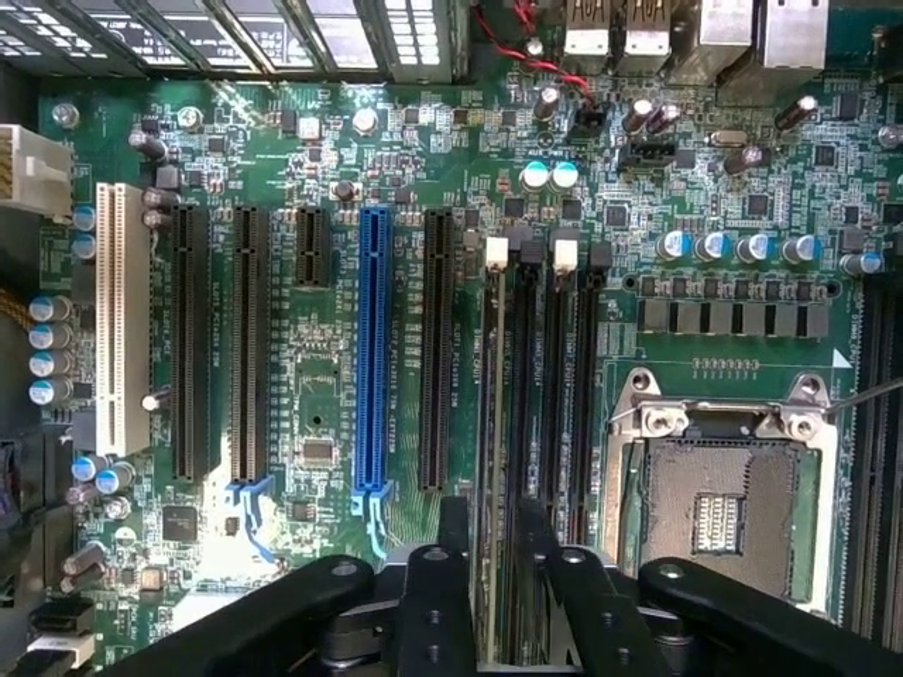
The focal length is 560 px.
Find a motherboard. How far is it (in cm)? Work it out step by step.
Pixel: (353, 303)
Edge pixels: (44, 365), (858, 359)
Size in the image = sqrt((858 - 44)^2 + (365 - 359)^2) = 814 px
Physical size: about 26.7 cm
Distance = focal length * physical size / size in the image = 560 * 26.7 / 814 = 18.4 cm
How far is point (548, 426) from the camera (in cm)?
18.3
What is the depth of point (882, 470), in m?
0.18
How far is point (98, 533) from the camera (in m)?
0.19
